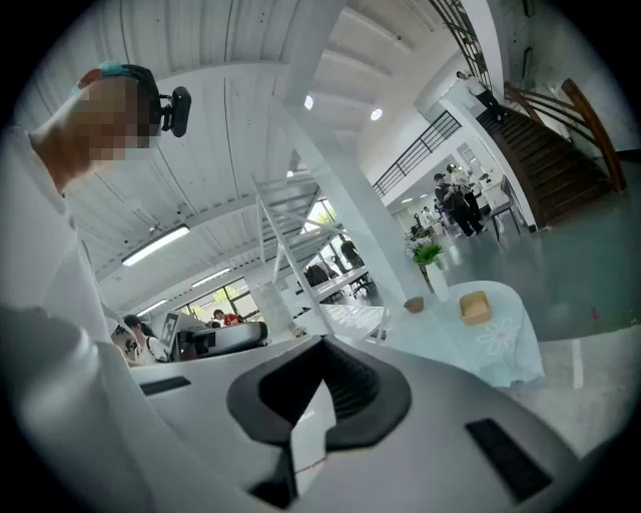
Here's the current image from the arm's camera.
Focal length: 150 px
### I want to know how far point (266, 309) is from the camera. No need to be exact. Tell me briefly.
Roughly 4.6 m.

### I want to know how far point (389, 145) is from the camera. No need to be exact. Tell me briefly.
Roughly 4.8 m.

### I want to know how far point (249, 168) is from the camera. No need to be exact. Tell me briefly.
Roughly 1.8 m.

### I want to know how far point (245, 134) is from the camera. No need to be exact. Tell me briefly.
Roughly 1.3 m.

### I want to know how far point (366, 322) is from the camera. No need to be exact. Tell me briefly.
Roughly 1.2 m.

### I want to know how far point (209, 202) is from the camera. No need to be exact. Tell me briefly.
Roughly 1.9 m.

